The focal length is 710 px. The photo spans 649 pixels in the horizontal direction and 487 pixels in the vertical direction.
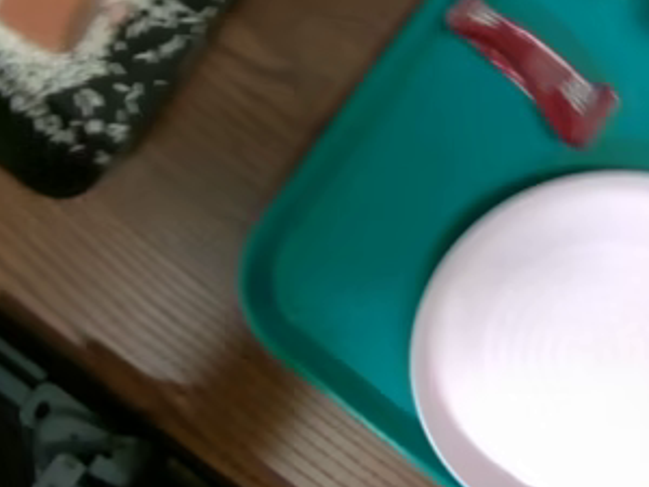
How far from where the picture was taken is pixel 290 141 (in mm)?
349

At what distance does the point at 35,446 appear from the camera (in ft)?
1.254

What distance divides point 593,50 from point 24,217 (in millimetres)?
302

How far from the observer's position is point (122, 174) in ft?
1.208

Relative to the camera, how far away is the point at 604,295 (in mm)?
336

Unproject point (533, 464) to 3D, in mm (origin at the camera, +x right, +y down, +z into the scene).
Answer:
(109, 114, 366)

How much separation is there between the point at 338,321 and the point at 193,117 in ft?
0.415

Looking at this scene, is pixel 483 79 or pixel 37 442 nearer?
pixel 483 79

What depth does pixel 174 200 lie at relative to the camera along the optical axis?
1.204 feet

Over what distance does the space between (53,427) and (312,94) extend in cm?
21.8

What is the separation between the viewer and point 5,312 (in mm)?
399

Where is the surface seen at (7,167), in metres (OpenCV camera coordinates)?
(-0.156, -0.038, 0.354)

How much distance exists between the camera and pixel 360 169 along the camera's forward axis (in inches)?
13.57

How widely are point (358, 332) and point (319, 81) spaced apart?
129 mm

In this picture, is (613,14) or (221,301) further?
(221,301)

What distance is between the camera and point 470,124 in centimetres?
33.0

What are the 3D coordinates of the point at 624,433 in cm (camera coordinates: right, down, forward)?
(15.2, 9.6, 35.4)

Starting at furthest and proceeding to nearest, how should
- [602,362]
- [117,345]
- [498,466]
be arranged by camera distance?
[117,345], [498,466], [602,362]

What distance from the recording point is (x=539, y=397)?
35.5 centimetres

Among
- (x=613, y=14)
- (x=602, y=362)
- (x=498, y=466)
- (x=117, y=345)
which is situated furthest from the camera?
(x=117, y=345)

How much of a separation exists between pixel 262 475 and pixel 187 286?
0.114 metres

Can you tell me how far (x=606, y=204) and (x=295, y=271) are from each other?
0.156 m

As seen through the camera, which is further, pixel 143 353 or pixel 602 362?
pixel 143 353
